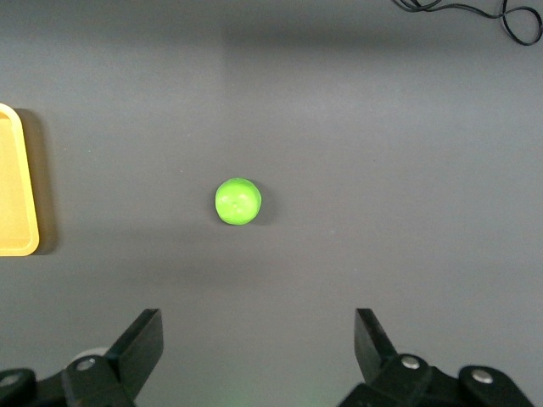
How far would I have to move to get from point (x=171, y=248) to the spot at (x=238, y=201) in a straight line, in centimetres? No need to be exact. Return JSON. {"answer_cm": 18}
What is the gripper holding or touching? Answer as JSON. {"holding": null, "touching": null}
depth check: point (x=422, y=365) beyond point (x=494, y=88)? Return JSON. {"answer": false}
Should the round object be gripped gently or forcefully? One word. Gently
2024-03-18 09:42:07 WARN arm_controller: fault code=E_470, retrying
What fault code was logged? The logged fault code is E_470.
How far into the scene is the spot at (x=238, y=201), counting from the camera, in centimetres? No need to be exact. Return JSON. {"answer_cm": 51}
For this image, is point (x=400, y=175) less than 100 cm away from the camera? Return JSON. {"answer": true}
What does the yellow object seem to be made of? It seems to be made of plastic.
